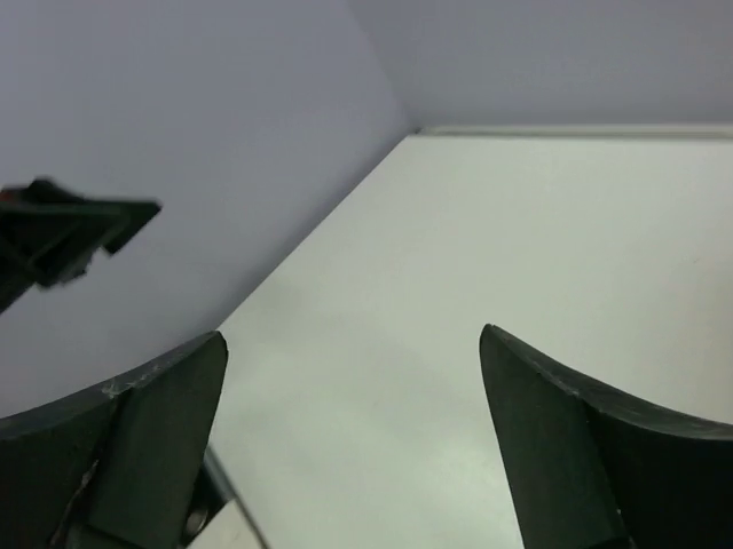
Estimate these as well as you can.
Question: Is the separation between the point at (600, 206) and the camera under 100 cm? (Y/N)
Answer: Y.

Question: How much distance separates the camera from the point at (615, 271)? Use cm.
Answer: About 50.5 cm.

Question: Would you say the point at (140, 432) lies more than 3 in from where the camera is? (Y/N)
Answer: Y.

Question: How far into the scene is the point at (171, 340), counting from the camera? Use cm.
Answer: About 85.3 cm.

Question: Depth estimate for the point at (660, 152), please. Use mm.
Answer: About 598 mm.

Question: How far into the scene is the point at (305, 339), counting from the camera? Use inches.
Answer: About 27.7 in.

